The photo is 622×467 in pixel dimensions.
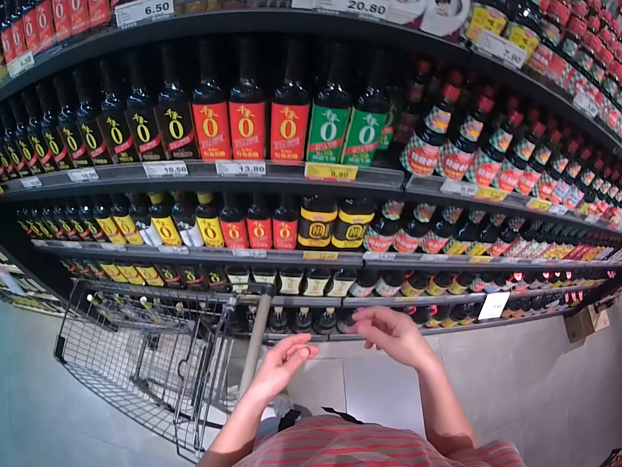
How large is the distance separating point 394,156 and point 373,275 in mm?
473

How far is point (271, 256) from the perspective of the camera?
2.411 ft

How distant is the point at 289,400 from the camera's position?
1.187 meters

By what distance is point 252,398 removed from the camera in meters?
0.388

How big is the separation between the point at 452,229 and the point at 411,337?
43.9cm

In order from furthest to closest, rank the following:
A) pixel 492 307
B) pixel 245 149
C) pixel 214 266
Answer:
pixel 492 307 > pixel 214 266 > pixel 245 149

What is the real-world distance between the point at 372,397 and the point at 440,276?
705 mm

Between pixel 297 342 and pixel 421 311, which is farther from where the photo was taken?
pixel 421 311

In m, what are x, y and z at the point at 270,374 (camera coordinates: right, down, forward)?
(-0.069, 0.226, 0.412)

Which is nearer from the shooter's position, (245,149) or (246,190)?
(245,149)

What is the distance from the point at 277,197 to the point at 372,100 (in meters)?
0.293

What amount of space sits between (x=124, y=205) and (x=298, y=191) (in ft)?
1.441

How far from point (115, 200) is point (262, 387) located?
1.824ft

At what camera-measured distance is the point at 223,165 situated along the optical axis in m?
0.471

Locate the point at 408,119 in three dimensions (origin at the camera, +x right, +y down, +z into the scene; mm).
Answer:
(200, -242, 535)

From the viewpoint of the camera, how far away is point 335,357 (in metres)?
1.339

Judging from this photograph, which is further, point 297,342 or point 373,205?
point 373,205

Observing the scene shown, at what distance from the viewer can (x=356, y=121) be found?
0.429 m

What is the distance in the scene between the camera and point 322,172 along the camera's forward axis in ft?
1.635

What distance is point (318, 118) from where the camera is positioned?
42.4 centimetres

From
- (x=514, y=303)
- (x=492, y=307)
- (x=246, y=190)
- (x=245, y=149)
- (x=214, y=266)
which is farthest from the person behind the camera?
(x=514, y=303)

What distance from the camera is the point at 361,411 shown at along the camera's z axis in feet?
3.771

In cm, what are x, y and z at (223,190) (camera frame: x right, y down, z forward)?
(-18.5, -9.2, 57.7)
